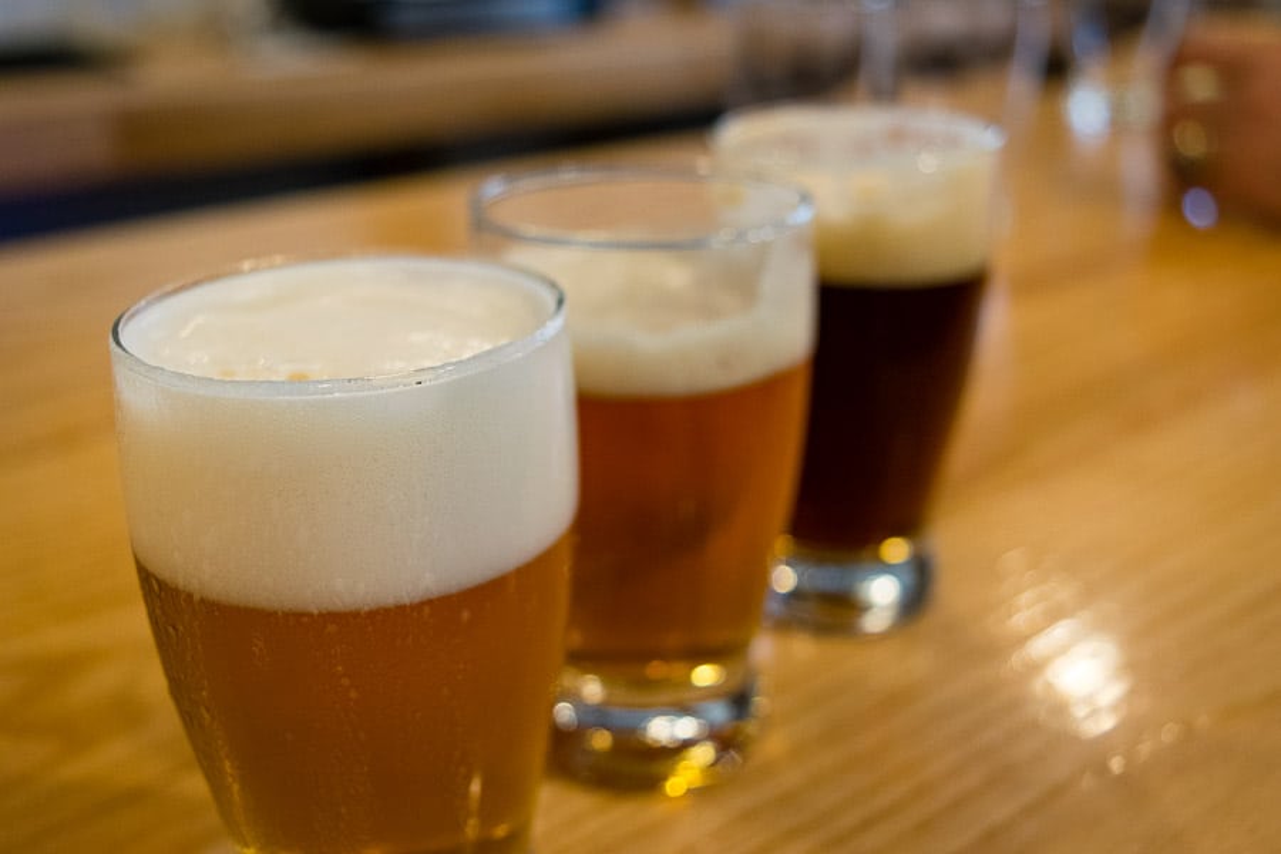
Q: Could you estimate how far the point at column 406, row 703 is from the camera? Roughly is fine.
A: Depth: 30 cm.
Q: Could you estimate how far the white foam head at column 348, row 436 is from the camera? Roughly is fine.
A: Depth: 28 cm.
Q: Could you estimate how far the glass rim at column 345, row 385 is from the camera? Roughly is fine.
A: Depth: 28 cm.
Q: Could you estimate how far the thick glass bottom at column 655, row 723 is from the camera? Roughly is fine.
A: Depth: 36 cm.
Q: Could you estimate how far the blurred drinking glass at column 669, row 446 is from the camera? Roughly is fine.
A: Depth: 34 cm.
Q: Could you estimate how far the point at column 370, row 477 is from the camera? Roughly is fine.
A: Depth: 28 cm.
